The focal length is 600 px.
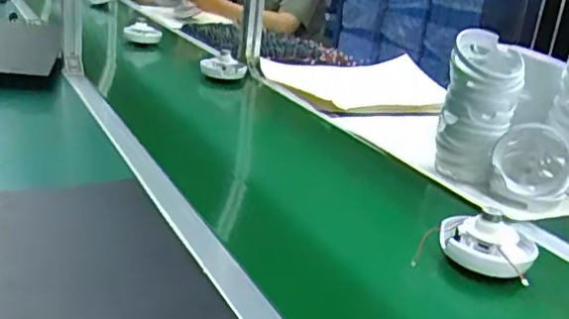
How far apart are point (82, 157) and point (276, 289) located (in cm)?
59.6

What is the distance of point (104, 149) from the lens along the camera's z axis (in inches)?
49.82

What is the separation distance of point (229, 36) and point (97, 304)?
1.50 metres

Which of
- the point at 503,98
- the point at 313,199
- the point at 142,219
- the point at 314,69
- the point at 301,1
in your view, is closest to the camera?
the point at 142,219

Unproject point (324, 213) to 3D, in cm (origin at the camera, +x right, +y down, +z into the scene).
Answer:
(10.2, 13.8, 152.7)

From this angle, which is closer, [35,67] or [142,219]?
[142,219]

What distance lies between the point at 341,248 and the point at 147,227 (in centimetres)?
85.7

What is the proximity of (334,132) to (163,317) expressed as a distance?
81.4 centimetres

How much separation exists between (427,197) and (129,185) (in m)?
0.50

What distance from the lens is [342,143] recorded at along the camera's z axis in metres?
1.32

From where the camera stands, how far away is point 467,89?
925 mm

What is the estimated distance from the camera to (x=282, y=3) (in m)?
2.33

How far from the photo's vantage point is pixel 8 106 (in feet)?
3.77

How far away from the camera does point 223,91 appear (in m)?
1.51

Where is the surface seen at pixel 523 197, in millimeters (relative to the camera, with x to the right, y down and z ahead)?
(356, 57, 890)

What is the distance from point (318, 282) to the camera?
5.049 ft

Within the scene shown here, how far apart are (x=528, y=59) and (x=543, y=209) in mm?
261

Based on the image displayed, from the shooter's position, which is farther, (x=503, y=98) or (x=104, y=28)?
(x=104, y=28)

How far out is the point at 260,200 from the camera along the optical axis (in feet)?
5.36

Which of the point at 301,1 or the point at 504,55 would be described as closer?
the point at 504,55

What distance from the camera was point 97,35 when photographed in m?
2.47

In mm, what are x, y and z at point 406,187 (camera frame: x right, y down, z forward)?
(265, 61, 1296)

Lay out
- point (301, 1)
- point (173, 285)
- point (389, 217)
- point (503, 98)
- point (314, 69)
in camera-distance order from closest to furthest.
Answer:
point (173, 285)
point (503, 98)
point (389, 217)
point (314, 69)
point (301, 1)
